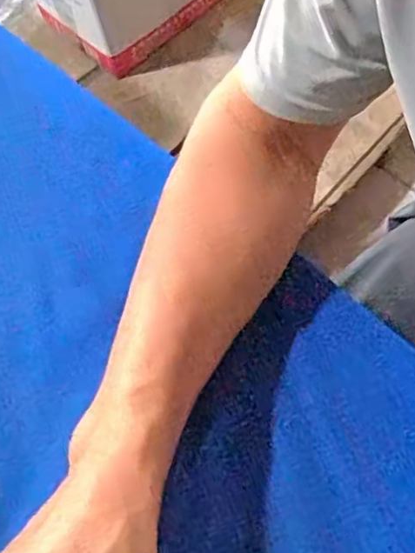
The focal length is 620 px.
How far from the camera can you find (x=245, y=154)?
0.359m

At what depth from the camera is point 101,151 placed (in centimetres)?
48.1

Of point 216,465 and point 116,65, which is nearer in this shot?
point 216,465

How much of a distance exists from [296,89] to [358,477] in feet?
0.755

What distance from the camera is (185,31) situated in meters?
1.298

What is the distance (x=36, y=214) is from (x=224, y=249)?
17.9 cm

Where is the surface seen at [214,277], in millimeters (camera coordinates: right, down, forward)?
(4, 0, 357)

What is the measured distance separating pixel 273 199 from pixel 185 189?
0.054m

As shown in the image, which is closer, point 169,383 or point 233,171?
point 169,383

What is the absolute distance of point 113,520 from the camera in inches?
11.45

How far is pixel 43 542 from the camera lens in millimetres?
288

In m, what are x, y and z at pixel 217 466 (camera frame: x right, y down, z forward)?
(0.005, 0.109, 0.384)

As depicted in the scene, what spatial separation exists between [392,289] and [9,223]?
12.05 inches

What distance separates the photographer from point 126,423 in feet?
1.031

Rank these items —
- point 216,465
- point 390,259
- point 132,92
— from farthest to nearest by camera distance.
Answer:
1. point 132,92
2. point 390,259
3. point 216,465

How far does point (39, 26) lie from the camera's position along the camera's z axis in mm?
1427

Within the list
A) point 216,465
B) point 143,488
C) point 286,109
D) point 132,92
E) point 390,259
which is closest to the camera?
point 143,488

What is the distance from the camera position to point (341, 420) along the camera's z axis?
395 mm

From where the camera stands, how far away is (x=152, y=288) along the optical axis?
35.1cm

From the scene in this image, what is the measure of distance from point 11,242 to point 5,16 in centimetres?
131.5

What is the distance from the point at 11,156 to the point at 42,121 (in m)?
0.038

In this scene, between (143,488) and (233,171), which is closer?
(143,488)

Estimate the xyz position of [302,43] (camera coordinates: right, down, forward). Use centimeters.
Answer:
(4.9, -12.1, 30.7)
